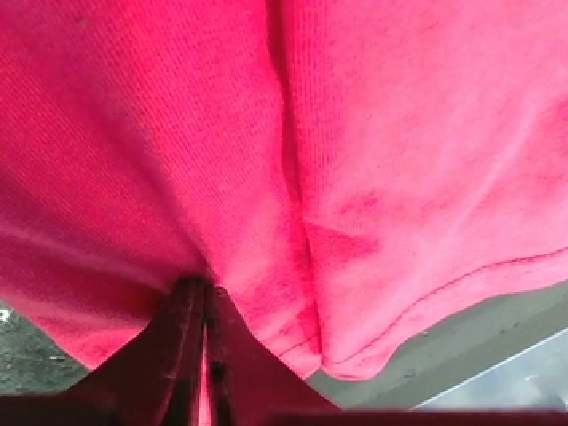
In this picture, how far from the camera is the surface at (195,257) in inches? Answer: 4.9
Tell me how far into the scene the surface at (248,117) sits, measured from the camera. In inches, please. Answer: 4.0
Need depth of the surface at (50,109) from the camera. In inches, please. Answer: 3.3
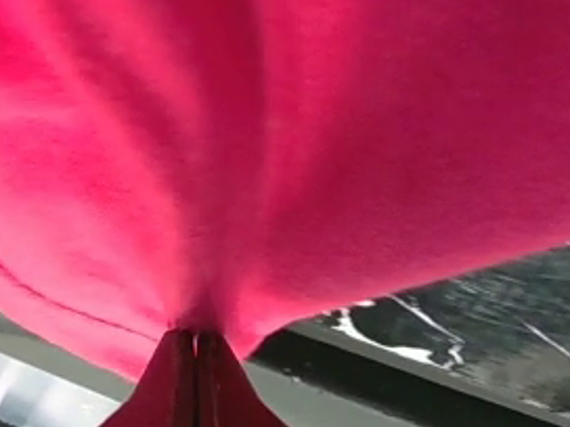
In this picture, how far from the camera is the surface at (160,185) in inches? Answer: 3.9
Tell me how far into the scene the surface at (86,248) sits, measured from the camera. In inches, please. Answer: 4.9
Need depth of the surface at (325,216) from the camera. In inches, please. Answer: 4.2
